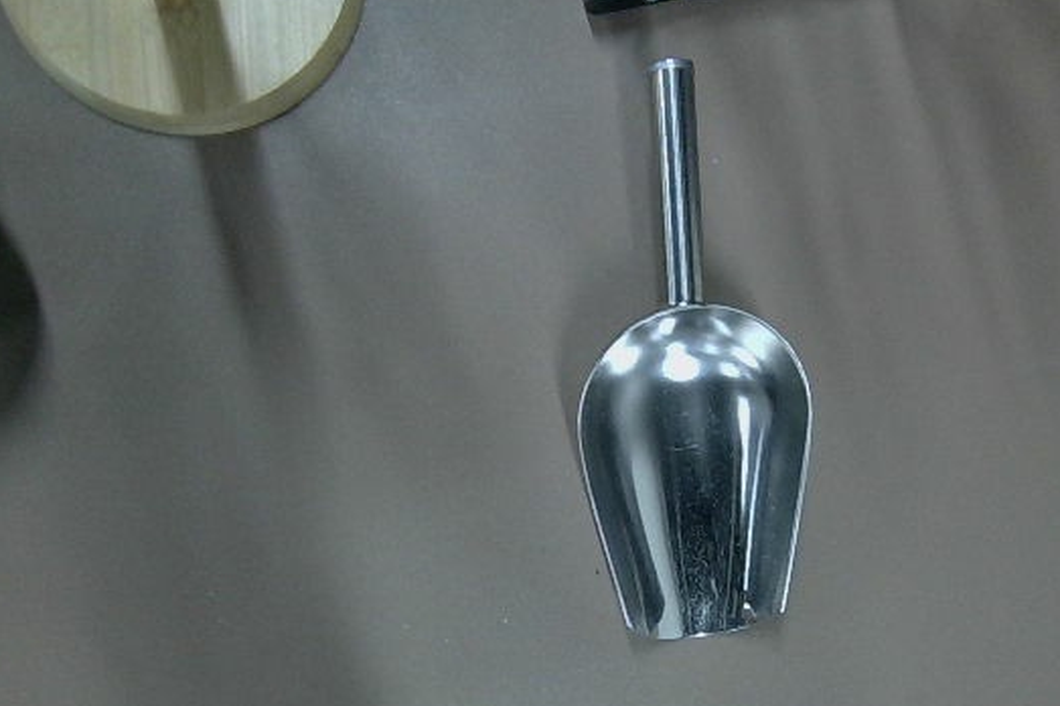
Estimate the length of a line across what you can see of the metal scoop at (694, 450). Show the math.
Actual size ≈ 21.9 cm
Endpoints: (694, 106), (694, 636)
Apparent size = 636 - 106 = 530 px
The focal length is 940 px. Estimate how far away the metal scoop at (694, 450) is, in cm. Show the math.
Distance = focal length * actual size / apparent size = 940 * 21.9 / 530 = 38.8 cm
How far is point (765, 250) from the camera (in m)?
0.423
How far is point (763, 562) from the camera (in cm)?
40.1
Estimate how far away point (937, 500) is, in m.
0.433
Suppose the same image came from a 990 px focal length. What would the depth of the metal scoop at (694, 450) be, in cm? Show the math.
Distance = focal length * actual size / apparent size = 990 * 21.9 / 530 = 40.9 cm
